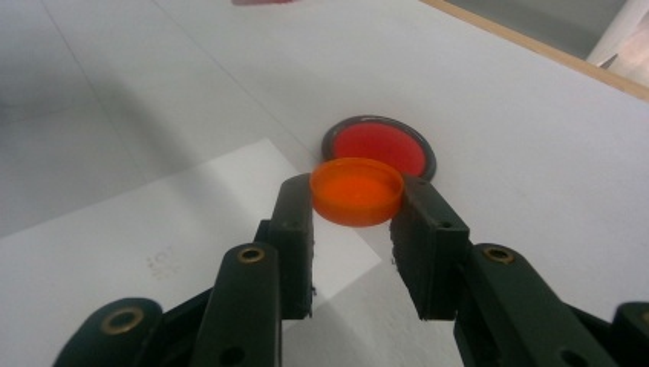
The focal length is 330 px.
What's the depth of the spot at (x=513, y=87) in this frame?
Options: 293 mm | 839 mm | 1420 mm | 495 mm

293 mm

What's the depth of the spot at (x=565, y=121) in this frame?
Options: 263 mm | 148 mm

263 mm

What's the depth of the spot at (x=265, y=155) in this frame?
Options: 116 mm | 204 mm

204 mm

